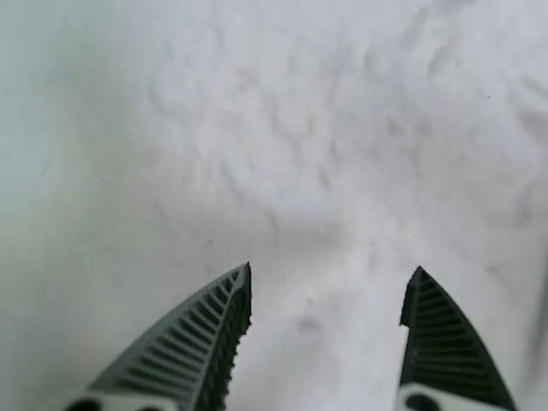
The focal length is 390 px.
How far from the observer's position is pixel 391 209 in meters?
0.157

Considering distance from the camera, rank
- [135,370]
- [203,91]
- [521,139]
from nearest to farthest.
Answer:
1. [135,370]
2. [521,139]
3. [203,91]

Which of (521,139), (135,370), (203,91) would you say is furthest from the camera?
(203,91)

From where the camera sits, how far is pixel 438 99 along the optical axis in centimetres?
15.6

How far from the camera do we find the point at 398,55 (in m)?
0.159

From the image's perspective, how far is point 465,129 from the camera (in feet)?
0.504

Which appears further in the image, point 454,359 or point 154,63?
point 154,63

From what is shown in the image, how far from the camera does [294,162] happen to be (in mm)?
164

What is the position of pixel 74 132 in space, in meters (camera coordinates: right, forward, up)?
(-0.094, 0.181, 0.034)

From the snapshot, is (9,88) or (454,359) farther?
(9,88)

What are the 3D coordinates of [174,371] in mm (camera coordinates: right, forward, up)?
(-22, 84, -36)

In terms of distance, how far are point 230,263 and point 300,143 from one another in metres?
0.059

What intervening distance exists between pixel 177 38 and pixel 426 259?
0.144 metres

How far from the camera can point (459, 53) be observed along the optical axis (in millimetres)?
155

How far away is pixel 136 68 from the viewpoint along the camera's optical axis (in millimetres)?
178

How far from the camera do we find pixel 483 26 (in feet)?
0.507

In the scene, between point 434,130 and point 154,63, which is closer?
point 434,130

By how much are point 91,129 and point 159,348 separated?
0.128m

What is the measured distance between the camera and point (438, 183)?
15.4cm

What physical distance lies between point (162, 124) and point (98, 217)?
0.170 ft

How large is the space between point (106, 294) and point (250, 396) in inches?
3.05

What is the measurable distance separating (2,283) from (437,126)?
0.208 m

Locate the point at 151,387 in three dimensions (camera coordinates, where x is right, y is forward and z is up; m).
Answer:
(-0.025, 0.079, -0.037)
